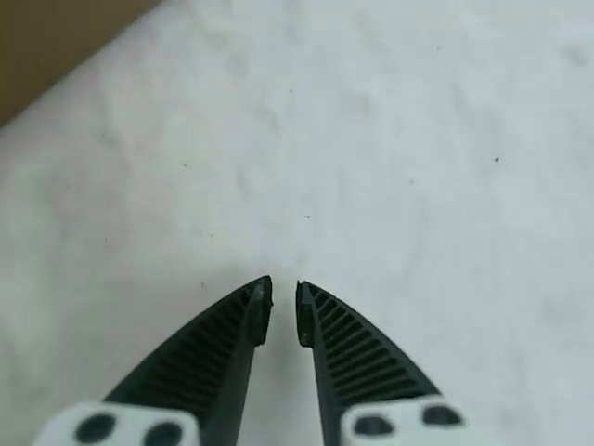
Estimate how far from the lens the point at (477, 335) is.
The depth is 16 cm.

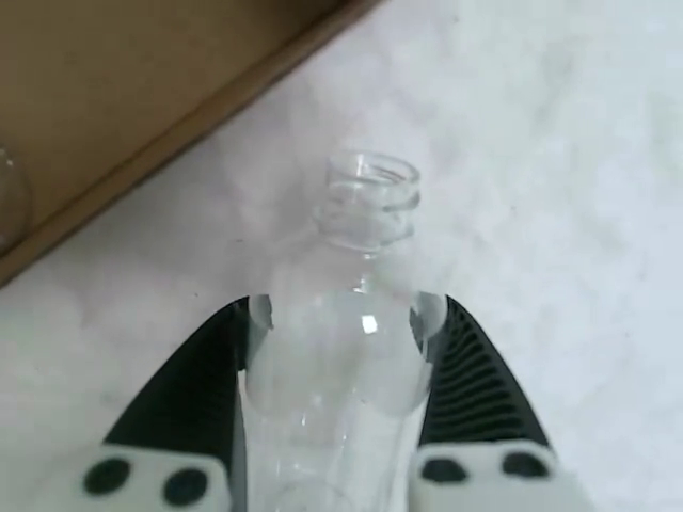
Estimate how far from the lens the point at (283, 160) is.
The depth is 12 cm.

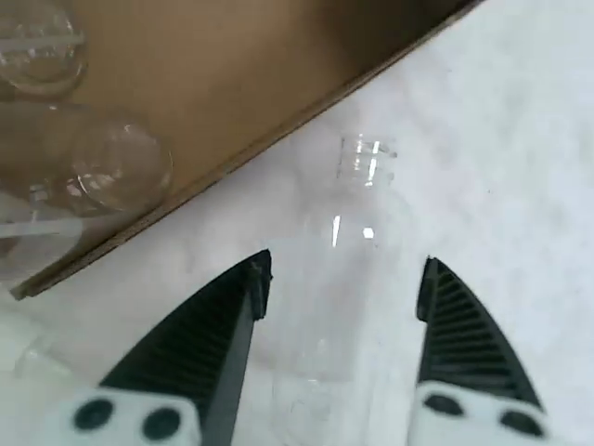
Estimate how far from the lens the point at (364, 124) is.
The depth is 16 cm.

